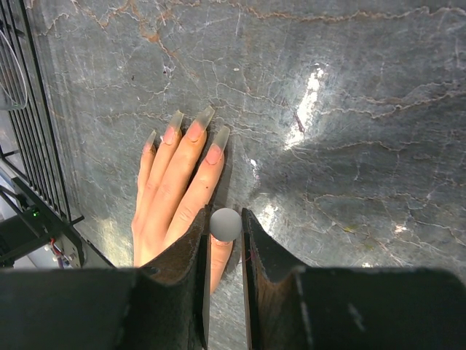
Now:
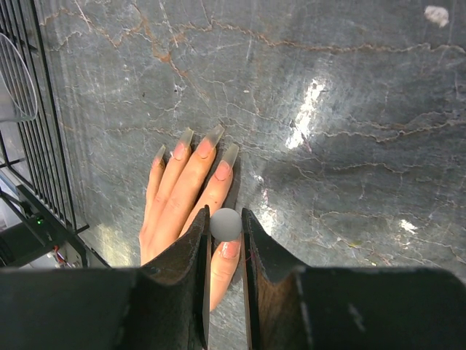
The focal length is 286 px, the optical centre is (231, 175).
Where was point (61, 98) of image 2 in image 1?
[51, 86]
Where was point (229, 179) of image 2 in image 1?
[221, 163]
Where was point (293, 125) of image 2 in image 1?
[285, 104]
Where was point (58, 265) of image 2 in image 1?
[56, 259]
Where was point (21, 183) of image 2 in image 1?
[16, 175]
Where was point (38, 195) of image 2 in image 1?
[32, 187]
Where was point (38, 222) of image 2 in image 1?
[34, 215]
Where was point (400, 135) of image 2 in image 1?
[396, 109]
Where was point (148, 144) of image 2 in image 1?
[139, 129]
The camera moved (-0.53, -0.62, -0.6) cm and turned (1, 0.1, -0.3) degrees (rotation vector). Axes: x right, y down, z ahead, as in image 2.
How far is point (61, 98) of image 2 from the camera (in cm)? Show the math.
Match in image 1: (51, 86)
Lens distortion: small
Without the rotation = (51, 86) rotated by (-1, -0.1, 0.3) degrees = (52, 90)
Disparity in x = 52 - 61 = -9 px, too small to triangulate
Estimated depth ≈ 27.5 cm
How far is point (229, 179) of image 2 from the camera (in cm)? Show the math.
Match in image 1: (221, 163)
Lens distortion: small
Without the rotation = (221, 163) rotated by (-1, -0.1, 0.3) degrees = (221, 168)
Disparity in y = 168 - 179 = -11 px
Pixels from centre = 168 - 175 = -7 px
Depth = (focal length * move down - pixels from centre * move ahead) / disparity = (286 * (-0.62) - (-7) * (-0.6)) / (-11) = (-177.32 - 4.2) / (-11) = -181.52 / (-11) = 16.5 cm
